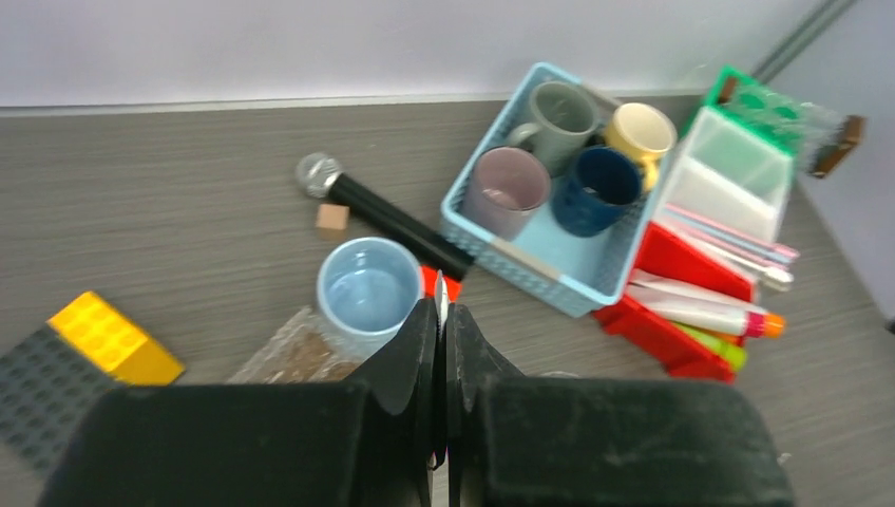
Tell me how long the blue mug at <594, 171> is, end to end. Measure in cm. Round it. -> It's about 12 centimeters long.
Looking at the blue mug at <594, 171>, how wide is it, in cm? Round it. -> About 8 centimeters across.
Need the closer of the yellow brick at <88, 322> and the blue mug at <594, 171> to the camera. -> The yellow brick sits closer.
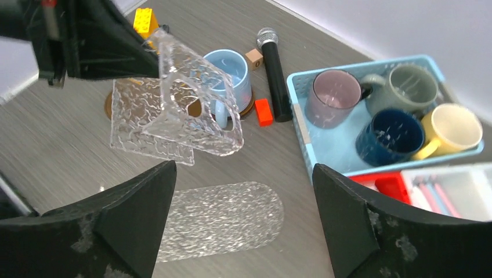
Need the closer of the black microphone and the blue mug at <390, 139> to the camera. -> The blue mug sits closer.
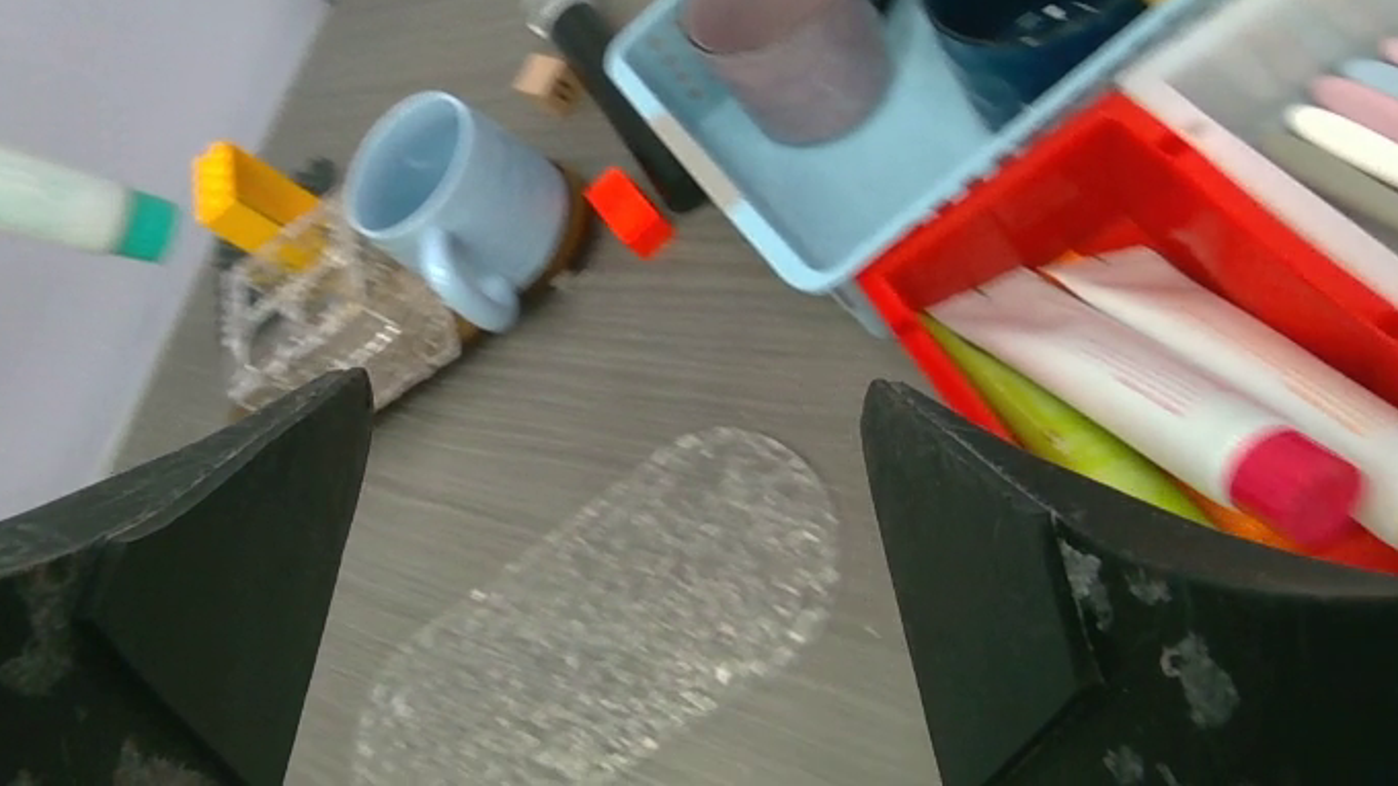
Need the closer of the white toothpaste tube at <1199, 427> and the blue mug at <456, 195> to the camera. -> The white toothpaste tube sits closer.
